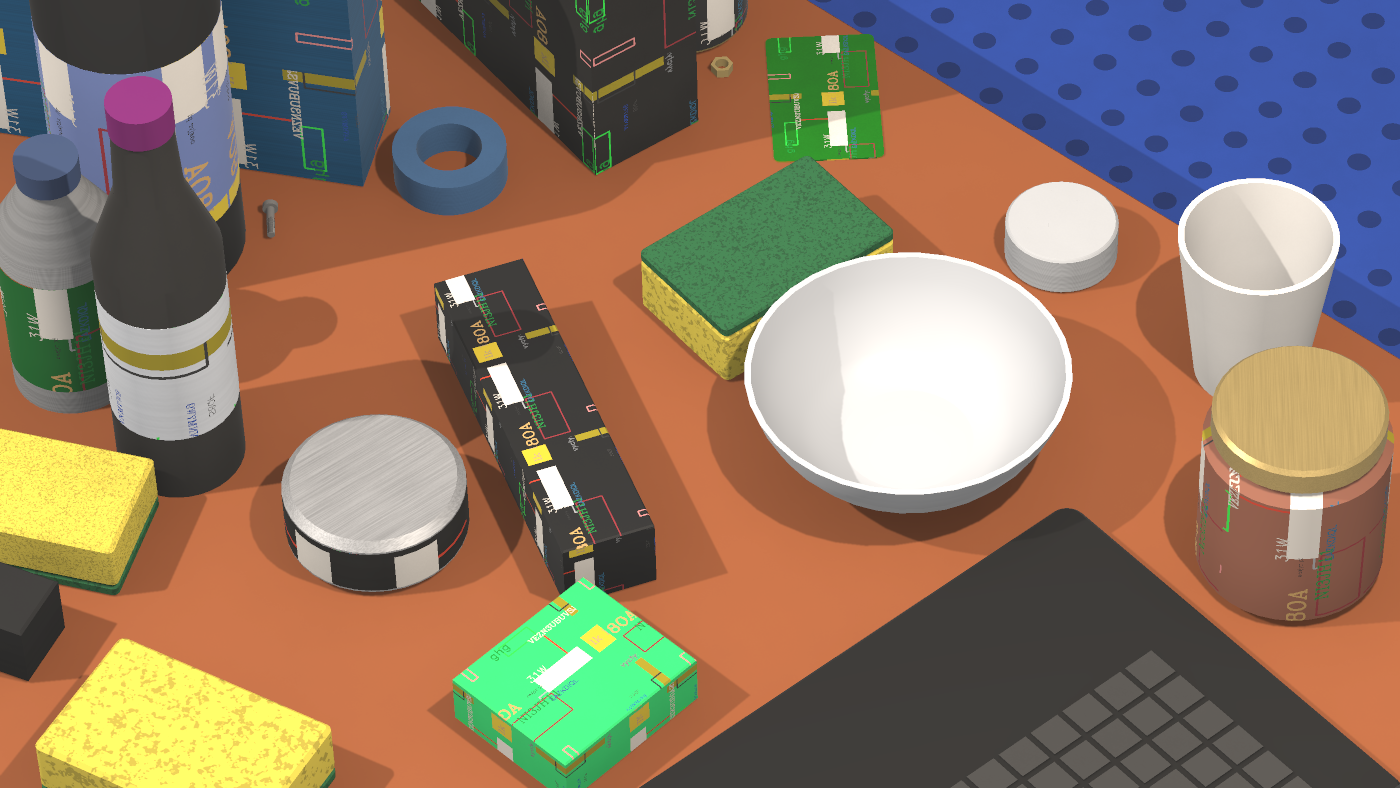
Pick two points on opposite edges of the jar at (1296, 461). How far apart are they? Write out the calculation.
Actual size ≈ 12.4 cm
Opposite edges: (1284, 619), (1305, 346)
Size in pixels = √((1305 - 1284)² + (619 - 346)²) = 274 px
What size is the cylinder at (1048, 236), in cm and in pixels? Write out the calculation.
Actual size ≈ 5.3 cm
Opposite edges: (1005, 235), (1117, 239)
Size in pixels = √((1117 - 1005)² + (239 - 235)²) = 112 px
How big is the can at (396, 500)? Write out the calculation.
Actual size ≈ 8.4 cm
Opposite edges: (283, 509), (467, 496)
Size in pixels = √((467 - 283)² + (509 - 496)²) = 184 px
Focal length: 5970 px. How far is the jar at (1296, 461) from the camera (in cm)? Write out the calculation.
Depth = focal length · actual size / size in pixels = 5970 · 12.4 / 274 = 270.2 cm
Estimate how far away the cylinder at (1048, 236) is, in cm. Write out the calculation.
Depth = focal length · actual size / size in pixels = 5970 · 5.3 / 112 = 282.5 cm
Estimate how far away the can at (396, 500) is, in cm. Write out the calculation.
Depth = focal length · actual size / size in pixels = 5970 · 8.4 / 184 = 272.5 cm
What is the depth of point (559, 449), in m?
2.737
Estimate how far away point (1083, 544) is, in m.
2.728
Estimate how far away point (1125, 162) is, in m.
3.812
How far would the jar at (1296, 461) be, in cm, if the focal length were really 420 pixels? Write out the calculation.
Depth = focal length · actual size / size in pixels = 420 · 12.4 / 274 = 19.0 cm
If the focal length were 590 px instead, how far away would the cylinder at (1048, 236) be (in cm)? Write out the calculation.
Depth = focal length · actual size / size in pixels = 590 · 5.3 / 112 = 27.9 cm
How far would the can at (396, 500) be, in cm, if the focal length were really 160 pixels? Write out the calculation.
Depth = focal length · actual size / size in pixels = 160 · 8.4 / 184 = 7.3 cm
